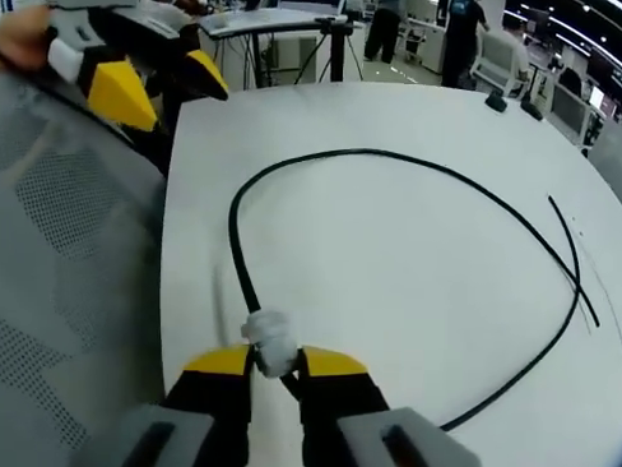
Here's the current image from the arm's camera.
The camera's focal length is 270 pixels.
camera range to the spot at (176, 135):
362 millimetres
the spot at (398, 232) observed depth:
262 millimetres
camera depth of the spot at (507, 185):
336 millimetres
